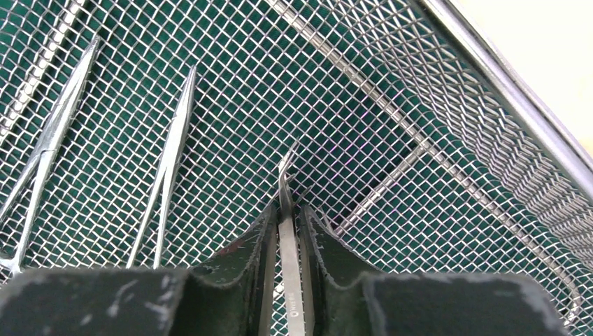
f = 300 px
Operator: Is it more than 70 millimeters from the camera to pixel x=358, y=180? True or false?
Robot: true
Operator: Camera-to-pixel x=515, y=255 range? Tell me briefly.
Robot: 164 millimeters, roughly.
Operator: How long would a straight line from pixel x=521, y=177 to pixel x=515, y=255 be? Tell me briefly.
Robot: About 67 millimeters apart.
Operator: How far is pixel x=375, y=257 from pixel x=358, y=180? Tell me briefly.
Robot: About 48 millimeters apart.
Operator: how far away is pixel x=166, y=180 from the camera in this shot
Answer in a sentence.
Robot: That's 141 millimeters.
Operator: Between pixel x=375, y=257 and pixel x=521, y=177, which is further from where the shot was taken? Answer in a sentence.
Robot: Pixel x=375, y=257 is deeper.
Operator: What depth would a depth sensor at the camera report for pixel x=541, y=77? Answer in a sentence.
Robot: It's roughly 139 millimeters from the lens.
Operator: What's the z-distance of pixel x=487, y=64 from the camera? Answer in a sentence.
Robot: The depth is 74 millimeters.
